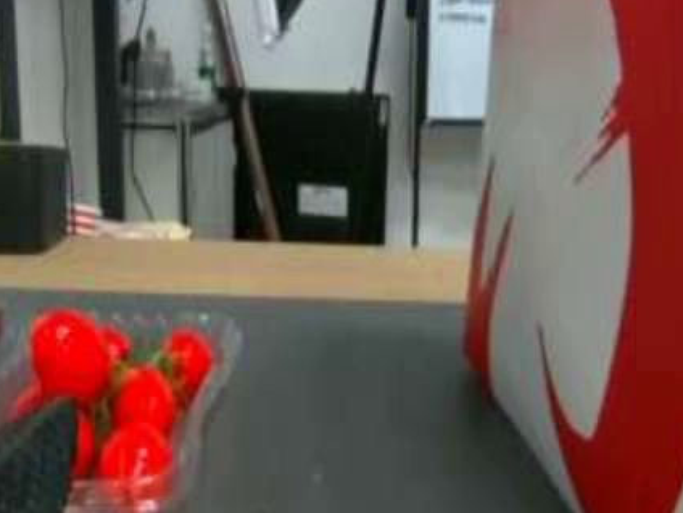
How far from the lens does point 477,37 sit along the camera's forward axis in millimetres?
2553

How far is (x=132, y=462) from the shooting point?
28.3 centimetres

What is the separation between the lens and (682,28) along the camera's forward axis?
21.7cm

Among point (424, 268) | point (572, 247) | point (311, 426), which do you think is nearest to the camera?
point (572, 247)

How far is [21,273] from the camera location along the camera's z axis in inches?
26.14

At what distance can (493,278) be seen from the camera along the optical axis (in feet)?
1.260

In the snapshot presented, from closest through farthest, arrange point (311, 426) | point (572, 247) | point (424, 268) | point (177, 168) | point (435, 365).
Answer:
point (572, 247)
point (311, 426)
point (435, 365)
point (424, 268)
point (177, 168)

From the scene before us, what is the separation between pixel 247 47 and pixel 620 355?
263.2cm

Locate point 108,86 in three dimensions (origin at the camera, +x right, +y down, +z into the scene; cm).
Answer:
(-42.2, -22.7, 144.1)

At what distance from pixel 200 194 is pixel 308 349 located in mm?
2051

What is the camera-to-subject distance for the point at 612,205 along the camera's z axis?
9.99 inches

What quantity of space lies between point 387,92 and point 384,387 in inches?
95.22

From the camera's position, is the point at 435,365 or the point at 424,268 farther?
the point at 424,268

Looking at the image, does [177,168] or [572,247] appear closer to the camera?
[572,247]

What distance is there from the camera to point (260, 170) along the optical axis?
2770 millimetres

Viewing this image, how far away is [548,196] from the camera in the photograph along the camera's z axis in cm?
31.4

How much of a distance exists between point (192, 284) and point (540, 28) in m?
0.393

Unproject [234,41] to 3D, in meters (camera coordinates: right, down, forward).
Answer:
(-0.372, -0.549, 2.781)

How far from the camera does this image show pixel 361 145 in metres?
2.821

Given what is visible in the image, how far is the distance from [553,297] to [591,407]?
0.048 meters

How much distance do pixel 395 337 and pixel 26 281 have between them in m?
0.324

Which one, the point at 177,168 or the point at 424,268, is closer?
the point at 424,268

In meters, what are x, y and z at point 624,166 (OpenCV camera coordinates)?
(0.088, -0.020, 0.247)
